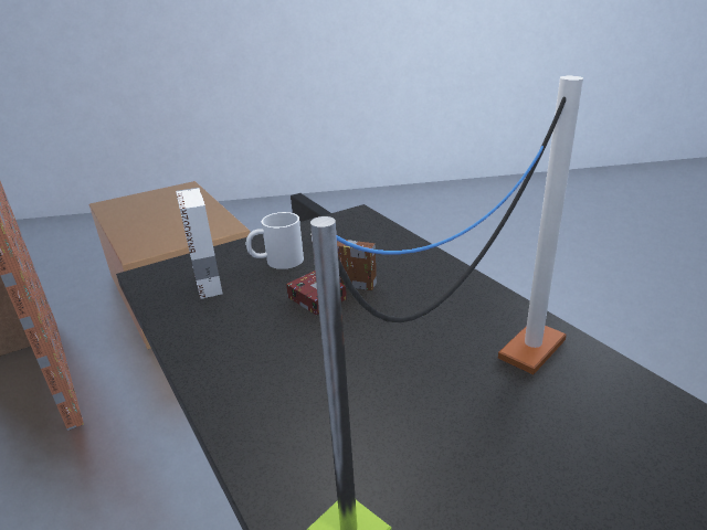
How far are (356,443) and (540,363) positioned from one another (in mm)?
299

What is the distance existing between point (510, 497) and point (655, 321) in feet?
7.131

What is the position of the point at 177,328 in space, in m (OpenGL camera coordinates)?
(-0.293, -0.107, -0.918)

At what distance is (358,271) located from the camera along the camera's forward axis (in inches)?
38.49

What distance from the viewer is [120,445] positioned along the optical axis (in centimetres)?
195.1

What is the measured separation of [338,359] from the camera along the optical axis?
440mm

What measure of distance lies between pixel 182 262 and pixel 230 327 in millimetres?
277

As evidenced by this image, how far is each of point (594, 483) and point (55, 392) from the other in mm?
1887

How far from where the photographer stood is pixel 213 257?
96.7 centimetres

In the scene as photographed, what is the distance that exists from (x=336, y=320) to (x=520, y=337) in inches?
19.21

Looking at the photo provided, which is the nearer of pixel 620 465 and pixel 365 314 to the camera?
pixel 620 465

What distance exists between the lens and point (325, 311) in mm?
417

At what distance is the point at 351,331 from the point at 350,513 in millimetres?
373

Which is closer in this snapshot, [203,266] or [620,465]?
[620,465]

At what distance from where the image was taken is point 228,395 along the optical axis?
768 mm

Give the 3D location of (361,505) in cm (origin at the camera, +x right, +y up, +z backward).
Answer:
(0.9, -26.1, -58.3)

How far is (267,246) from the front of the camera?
1066 mm

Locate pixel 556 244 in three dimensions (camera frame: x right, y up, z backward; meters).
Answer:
(0.276, 0.028, -0.713)

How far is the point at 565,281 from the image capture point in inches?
107.86

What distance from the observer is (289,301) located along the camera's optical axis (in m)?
0.971
